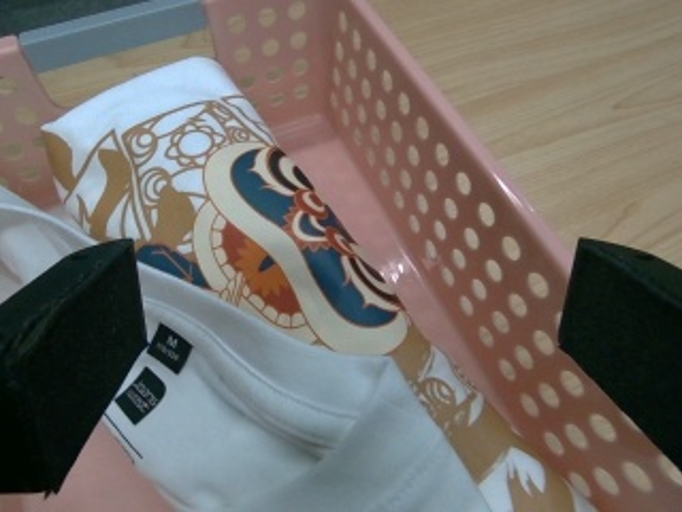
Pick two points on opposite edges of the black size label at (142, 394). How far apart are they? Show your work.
Real size ≈ 1.6 cm
Endpoints: (126, 414), (156, 379)
Apparent size = sqrt((156 - 126)^2 + (414 - 379)^2) = 46 px
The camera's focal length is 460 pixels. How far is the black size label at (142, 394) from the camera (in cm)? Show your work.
Depth = focal length * real size / apparent size = 460 * 1.6 / 46 = 16.0 cm
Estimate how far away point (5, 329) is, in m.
0.062
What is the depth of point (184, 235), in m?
0.172
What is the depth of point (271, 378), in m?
0.143
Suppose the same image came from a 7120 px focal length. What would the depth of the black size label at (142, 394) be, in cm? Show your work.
Depth = focal length * real size / apparent size = 7120 * 1.6 / 46 = 247.7 cm
